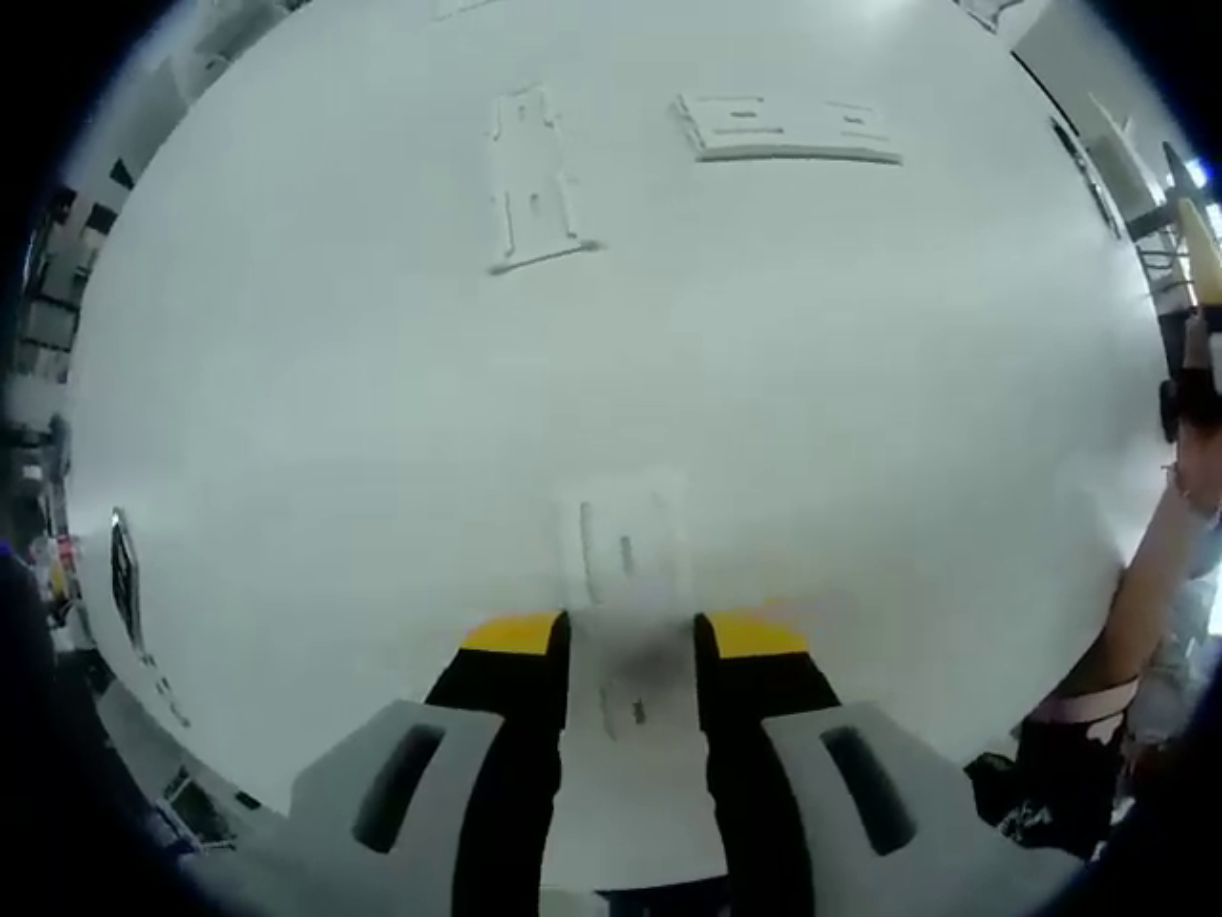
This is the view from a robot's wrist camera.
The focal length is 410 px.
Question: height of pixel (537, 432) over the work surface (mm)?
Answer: 0

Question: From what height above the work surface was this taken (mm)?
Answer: 128

